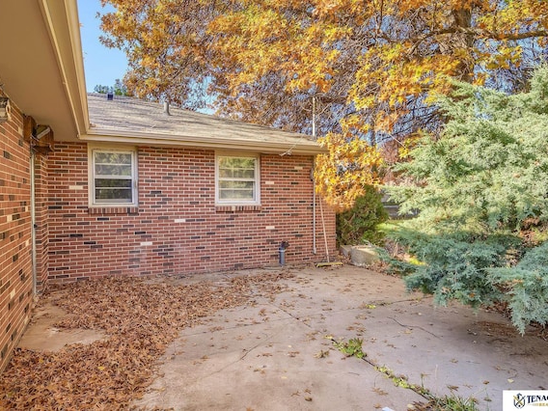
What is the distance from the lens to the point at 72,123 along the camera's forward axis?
5.27 m

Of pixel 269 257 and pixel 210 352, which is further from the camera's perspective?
pixel 269 257

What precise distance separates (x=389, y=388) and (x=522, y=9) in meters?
7.14

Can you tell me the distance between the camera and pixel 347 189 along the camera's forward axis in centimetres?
879

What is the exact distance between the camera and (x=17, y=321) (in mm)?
3940

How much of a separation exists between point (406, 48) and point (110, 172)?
6.22 meters

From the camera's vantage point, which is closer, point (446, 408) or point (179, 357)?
point (446, 408)

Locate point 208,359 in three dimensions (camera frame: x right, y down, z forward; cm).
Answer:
(-64, 150, 360)

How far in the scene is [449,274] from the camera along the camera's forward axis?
153 inches

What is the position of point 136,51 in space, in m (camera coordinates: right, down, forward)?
(-5.53, -6.19, 14.85)

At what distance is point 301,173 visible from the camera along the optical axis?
8939 mm

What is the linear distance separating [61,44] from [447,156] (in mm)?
3893

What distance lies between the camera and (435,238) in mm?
4083

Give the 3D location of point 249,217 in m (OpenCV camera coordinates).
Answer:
(-0.56, 0.27, 8.31)

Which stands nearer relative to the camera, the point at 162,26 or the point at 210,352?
the point at 210,352

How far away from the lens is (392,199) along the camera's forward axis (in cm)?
491

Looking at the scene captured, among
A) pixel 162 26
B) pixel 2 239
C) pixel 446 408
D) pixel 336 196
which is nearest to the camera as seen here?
pixel 446 408

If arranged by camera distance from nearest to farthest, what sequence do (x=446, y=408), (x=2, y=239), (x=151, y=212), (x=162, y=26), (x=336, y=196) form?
1. (x=446, y=408)
2. (x=2, y=239)
3. (x=151, y=212)
4. (x=336, y=196)
5. (x=162, y=26)

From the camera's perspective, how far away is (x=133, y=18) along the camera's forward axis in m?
14.4

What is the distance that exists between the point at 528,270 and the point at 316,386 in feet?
6.70

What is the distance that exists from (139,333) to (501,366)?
12.2 ft

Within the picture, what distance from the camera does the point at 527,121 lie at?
405cm

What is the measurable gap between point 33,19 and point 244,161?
20.4 ft
